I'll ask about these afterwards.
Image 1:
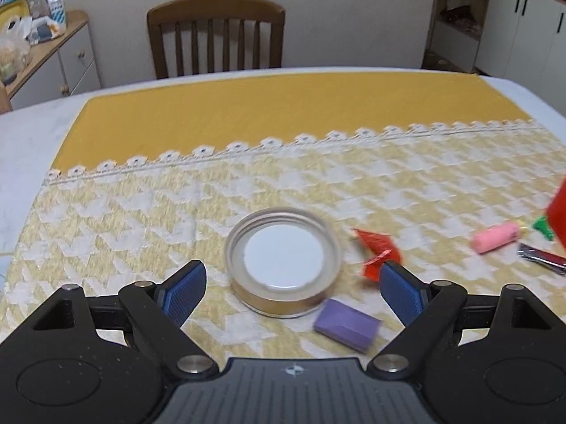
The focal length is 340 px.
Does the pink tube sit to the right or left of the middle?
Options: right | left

right

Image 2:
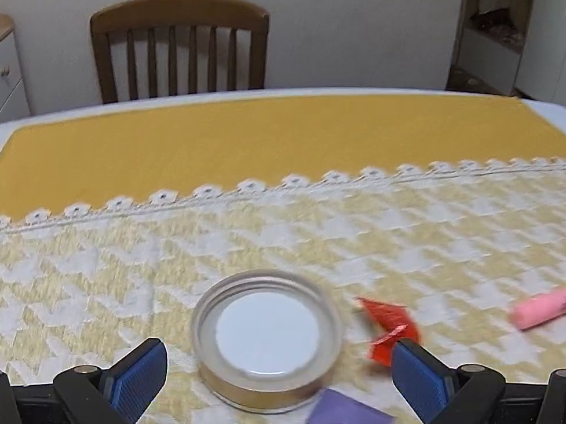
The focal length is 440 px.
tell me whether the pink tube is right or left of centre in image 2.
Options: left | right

right

